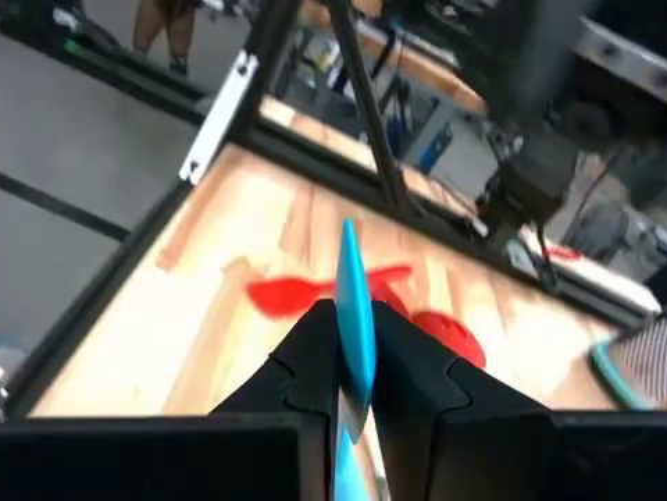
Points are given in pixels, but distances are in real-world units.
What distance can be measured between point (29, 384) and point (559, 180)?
1.726ft

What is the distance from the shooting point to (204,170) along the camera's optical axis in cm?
47.1

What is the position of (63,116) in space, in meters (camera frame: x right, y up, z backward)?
(-1.114, 0.553, -1.812)

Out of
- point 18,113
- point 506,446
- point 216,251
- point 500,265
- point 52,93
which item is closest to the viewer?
point 506,446

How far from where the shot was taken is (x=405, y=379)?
71 millimetres

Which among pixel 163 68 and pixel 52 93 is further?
pixel 52 93

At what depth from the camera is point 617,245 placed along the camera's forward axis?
243.3 centimetres

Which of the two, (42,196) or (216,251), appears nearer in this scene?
(216,251)

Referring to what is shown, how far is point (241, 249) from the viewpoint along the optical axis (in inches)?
16.25

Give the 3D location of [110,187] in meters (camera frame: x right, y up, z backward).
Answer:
(-0.823, 0.234, -1.637)

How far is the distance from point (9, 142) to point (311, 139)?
4.913 feet

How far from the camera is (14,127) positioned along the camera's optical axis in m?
1.637

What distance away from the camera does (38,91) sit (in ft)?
6.098

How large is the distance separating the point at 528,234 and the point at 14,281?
1283 millimetres

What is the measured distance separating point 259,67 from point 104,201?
1.304 metres

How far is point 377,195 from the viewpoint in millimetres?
584

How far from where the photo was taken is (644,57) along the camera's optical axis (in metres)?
0.152

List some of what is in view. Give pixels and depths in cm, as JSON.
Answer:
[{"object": "handle", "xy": [352, 301], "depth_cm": 7.7}]
